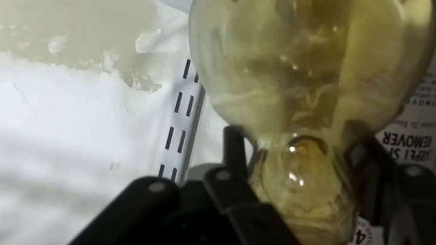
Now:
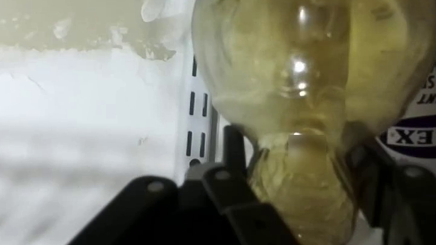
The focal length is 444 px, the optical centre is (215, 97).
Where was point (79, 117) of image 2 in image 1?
[57, 133]
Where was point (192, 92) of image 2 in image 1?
[171, 127]
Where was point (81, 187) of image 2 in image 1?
[45, 203]
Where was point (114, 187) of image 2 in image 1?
[78, 207]
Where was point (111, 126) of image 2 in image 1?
[87, 147]
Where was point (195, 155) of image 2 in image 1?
hidden
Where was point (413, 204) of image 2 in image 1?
on the gripper
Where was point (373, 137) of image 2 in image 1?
on the gripper
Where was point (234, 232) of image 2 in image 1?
on the gripper
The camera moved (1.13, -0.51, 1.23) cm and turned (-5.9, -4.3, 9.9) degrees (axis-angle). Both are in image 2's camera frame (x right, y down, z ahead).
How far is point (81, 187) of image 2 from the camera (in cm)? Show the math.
Same point in image 1: (45, 203)
Lens distortion: small
With the camera's turn undone = (45, 203) rotated by (5.9, 4.3, -9.9) degrees = (101, 177)
Disparity in x = 101 - 81 = 20 px
Pixels from centre = 101 - 215 = -114 px
Depth = (focal length * move right - pixels from centre * move ahead) / disparity = (444 * 1.13 - (-114) * 1.23) / 20 = (501.72 - (-140.22)) / 20 = 641.94 / 20 = 32.1 cm
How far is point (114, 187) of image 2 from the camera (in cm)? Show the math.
Same point in image 1: (78, 207)
Lens distortion: small
With the camera's turn undone = (78, 207) rotated by (5.9, 4.3, -9.9) degrees = (132, 176)
Disparity in x = 132 - 114 = 18 px
Pixels from centre = 132 - 215 = -83 px
Depth = (focal length * move right - pixels from centre * move ahead) / disparity = (444 * 1.13 - (-83) * 1.23) / 18 = (501.72 - (-102.09)) / 18 = 603.81 / 18 = 33.5 cm
